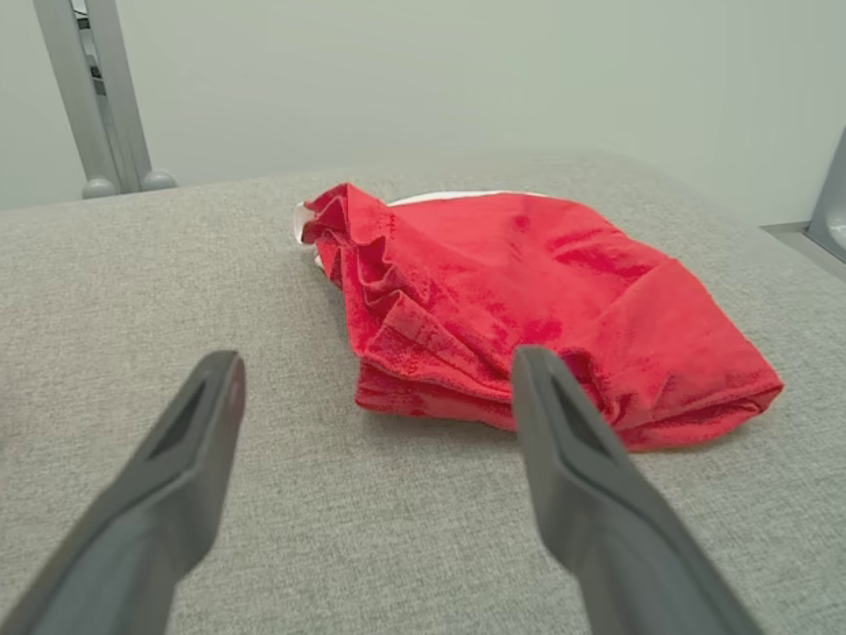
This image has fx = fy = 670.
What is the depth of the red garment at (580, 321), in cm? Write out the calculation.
Real span ≈ 15.5 cm
Opposite edges: (338, 286), (754, 347)
Span in pixels = √((754 − 338)² + (347 − 286)²) = 420 px
Distance = focal length × real span / span in pixels = 670 × 15.5 / 420 = 24.7 cm
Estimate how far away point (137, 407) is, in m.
0.264
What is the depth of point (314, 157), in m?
0.841
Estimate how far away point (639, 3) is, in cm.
81.0
